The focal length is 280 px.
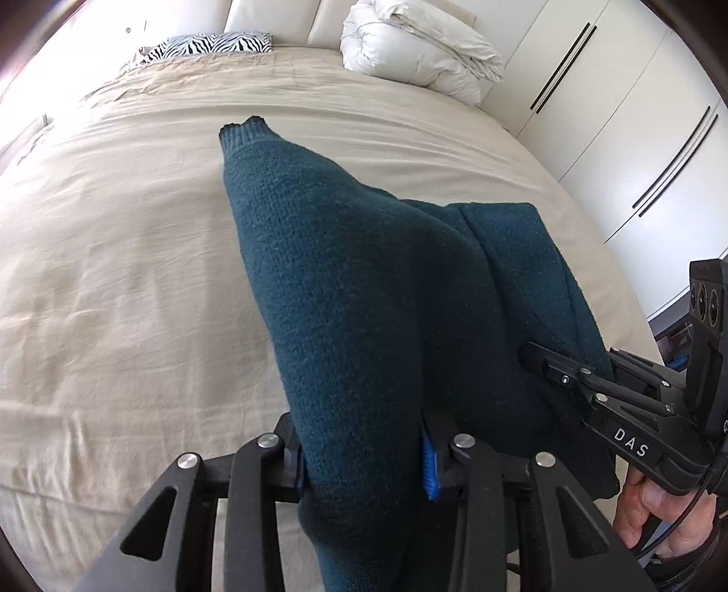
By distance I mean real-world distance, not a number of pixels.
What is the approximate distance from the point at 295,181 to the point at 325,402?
0.234ft

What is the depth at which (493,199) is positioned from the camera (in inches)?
16.40

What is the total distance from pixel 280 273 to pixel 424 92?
110.8 cm

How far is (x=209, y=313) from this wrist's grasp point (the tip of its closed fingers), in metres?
0.124

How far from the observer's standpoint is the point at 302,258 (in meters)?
0.077

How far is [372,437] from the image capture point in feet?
0.230

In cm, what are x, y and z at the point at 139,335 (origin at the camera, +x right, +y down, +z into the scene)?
(-15.8, 1.5, 14.7)

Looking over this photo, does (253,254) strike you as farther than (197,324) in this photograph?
No

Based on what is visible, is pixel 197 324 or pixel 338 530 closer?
pixel 338 530

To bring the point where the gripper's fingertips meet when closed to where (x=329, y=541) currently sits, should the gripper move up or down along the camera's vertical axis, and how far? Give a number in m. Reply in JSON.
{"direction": "down", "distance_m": 0.035}

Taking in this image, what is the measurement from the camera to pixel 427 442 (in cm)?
7.6

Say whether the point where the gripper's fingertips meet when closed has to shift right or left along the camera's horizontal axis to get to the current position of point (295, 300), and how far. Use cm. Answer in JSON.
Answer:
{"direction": "left", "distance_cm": 1.9}

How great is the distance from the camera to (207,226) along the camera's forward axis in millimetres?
206

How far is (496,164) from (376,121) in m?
0.309

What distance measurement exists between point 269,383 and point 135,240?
0.176 m

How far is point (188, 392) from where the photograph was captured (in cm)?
14.6

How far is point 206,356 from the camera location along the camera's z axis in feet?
0.527

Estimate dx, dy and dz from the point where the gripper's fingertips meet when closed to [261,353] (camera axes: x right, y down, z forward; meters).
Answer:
(-0.070, -0.009, 0.045)

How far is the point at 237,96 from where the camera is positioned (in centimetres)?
37.2

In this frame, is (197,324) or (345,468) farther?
(197,324)

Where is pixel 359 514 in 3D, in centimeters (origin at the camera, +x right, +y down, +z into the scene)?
(-0.2, 5.7, 6.5)

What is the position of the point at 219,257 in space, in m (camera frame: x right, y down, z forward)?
(-0.117, -0.046, 0.198)

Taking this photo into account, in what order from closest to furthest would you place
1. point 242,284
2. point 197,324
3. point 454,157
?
point 197,324 → point 242,284 → point 454,157

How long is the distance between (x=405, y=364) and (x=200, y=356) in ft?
0.470

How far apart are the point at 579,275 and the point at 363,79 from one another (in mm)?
852

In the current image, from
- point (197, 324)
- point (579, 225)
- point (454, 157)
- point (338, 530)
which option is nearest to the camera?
point (338, 530)

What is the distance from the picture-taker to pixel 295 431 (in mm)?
76
